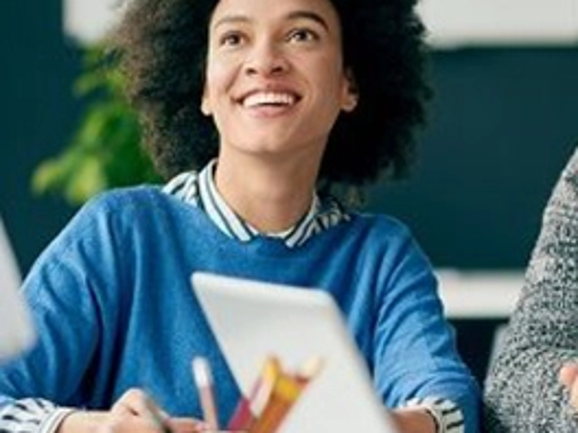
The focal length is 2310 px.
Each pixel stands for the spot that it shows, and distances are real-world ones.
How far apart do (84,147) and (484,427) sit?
9.81 feet

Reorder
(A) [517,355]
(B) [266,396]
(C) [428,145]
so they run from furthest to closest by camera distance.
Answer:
(C) [428,145] → (A) [517,355] → (B) [266,396]

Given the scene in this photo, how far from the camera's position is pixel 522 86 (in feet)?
19.8

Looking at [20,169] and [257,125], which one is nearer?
[257,125]

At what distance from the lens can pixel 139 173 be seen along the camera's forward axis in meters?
5.43

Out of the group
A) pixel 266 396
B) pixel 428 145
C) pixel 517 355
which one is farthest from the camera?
pixel 428 145

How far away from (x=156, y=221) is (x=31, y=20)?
3273mm

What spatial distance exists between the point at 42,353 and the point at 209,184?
0.31m

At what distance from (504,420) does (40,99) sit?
141 inches

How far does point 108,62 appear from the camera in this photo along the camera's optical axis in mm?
5722

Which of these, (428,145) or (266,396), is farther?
(428,145)

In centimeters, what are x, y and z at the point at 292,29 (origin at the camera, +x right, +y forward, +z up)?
(0, 298, 24)

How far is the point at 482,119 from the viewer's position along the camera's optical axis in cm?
603

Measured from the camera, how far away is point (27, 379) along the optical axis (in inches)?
109

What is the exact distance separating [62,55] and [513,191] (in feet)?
4.05

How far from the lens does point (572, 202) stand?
298cm

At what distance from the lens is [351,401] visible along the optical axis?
5.91 feet

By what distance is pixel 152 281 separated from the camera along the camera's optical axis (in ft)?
9.47

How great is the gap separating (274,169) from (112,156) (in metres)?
2.60

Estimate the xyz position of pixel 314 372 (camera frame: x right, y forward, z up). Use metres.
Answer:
(0.02, 1.81, -0.12)

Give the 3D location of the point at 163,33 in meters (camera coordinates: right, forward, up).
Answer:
(-0.17, 3.14, 0.25)

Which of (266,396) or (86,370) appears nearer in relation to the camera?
(266,396)

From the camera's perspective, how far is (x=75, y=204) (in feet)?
19.7
